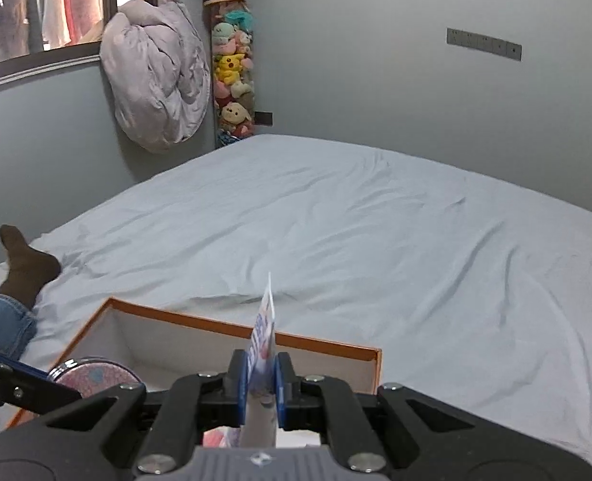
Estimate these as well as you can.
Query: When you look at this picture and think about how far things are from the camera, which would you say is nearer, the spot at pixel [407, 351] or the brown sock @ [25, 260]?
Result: The spot at pixel [407, 351].
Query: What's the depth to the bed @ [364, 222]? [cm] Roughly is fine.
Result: Roughly 72 centimeters.
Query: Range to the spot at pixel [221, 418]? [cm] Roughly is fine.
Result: Roughly 8 centimeters.
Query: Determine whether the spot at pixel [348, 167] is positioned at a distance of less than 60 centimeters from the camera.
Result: No.
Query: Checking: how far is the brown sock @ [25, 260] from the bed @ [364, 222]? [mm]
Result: Roughly 664 millimeters.
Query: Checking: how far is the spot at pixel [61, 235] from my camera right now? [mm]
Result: Roughly 661 millimeters.
